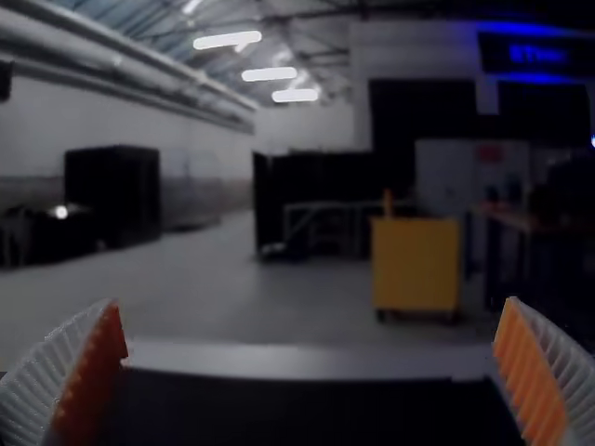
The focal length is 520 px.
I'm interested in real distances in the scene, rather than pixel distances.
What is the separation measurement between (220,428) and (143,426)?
13.1cm

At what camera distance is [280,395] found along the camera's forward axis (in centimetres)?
91.5

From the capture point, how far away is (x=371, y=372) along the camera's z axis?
1.063 meters

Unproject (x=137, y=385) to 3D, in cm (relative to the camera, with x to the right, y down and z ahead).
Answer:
(-33.7, 30.4, 94.2)

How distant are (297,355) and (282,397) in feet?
0.978

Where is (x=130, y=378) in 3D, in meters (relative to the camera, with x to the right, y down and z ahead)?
(-0.362, 0.301, 0.975)

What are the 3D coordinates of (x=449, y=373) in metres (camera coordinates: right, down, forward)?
(0.307, 0.296, 1.013)

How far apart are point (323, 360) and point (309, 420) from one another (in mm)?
351

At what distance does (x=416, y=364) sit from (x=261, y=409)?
1.334ft

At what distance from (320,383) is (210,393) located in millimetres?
215

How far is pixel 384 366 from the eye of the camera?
3.581 ft

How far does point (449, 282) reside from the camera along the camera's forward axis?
4.070 meters

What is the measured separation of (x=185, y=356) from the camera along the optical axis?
3.866 feet

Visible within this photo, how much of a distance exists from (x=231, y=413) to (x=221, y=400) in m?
0.058

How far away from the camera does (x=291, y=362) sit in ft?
3.760

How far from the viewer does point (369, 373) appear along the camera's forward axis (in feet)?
3.463

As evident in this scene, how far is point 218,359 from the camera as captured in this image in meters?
1.163

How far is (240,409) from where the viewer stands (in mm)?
847
